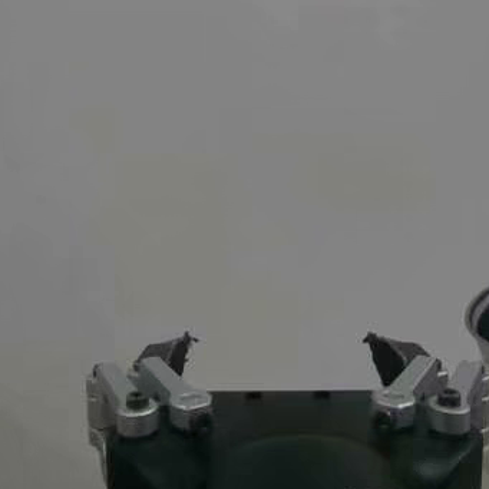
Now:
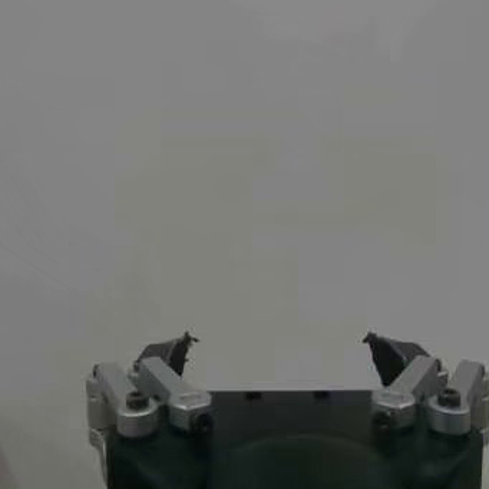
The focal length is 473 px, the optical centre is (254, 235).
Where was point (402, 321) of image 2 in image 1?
[369, 319]
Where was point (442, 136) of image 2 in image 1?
[423, 136]
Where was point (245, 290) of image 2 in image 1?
[215, 276]
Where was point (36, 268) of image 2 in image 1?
[4, 239]
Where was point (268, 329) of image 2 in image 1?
[235, 316]
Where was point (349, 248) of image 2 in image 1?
[321, 242]
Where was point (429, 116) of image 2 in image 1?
[412, 114]
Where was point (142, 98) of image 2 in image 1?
[123, 73]
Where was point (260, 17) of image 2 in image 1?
out of view
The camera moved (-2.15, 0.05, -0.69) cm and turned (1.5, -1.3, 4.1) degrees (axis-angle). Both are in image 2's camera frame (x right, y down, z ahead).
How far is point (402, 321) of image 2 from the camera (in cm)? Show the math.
Match in image 1: (369, 319)
Lens distortion: small
Without the rotation = (369, 319) rotated by (-1.5, 1.3, -4.1) degrees = (387, 323)
Parallax in x = 387 - 402 = -15 px
Pixels from centre = 387 - 254 = 133 px
Depth = (focal length * move right - pixels from centre * move ahead) / parallax = (473 * (-2.15) - 133 * (-0.69)) / (-15) = (-1016.95 - (-91.77)) / (-15) = -925.18 / (-15) = 61.7 cm
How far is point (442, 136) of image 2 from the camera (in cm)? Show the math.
Match in image 1: (423, 136)
Lens distortion: small
Without the rotation = (423, 136) rotated by (-1.5, 1.3, -4.1) degrees = (427, 136)
Parallax in x = 427 - 442 = -15 px
Pixels from centre = 427 - 254 = 173 px
Depth = (focal length * move right - pixels from centre * move ahead) / parallax = (473 * (-2.15) - 173 * (-0.69)) / (-15) = (-1016.95 - (-119.37)) / (-15) = -897.58 / (-15) = 59.8 cm
